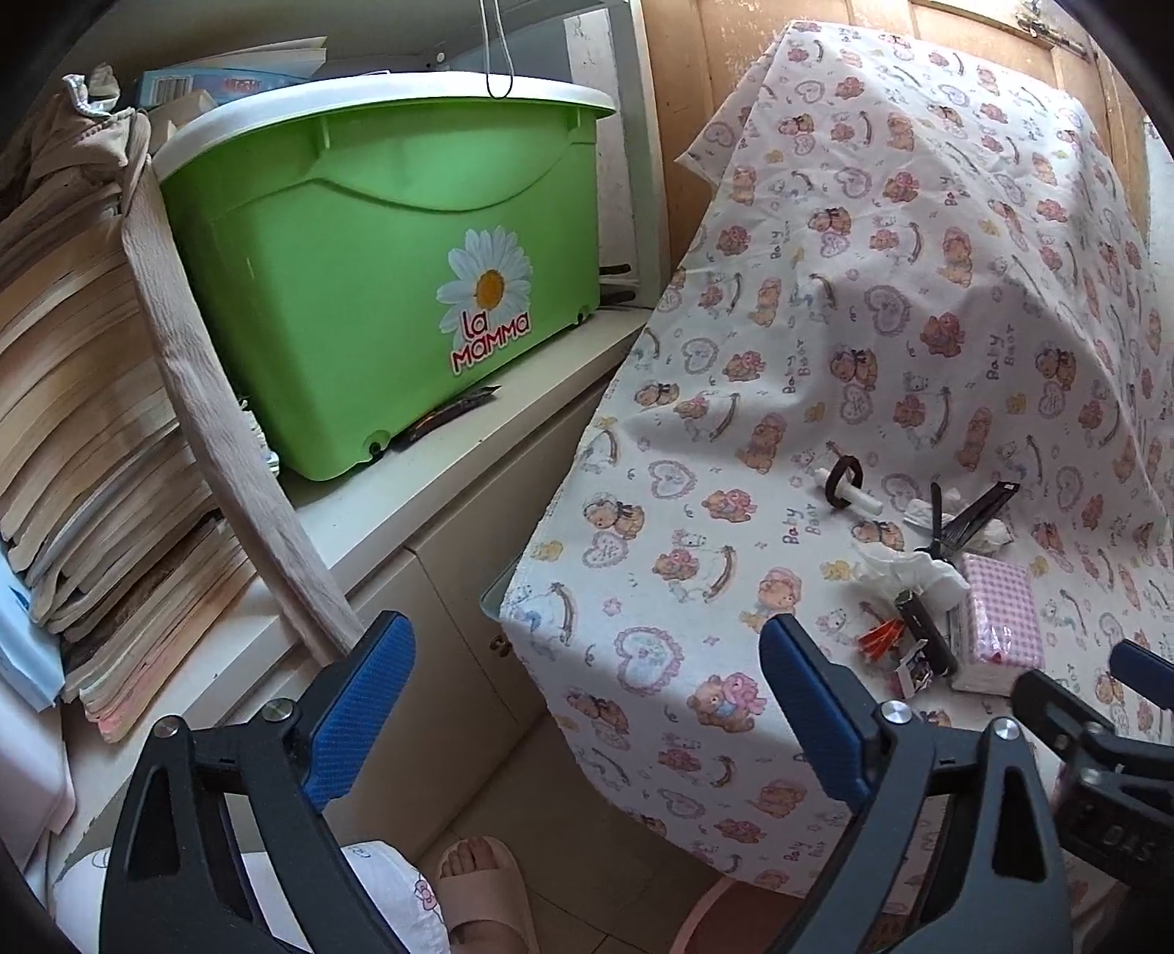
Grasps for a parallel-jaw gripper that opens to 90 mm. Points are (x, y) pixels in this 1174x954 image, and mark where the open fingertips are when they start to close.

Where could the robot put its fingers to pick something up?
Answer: [[804, 501], [883, 495]]

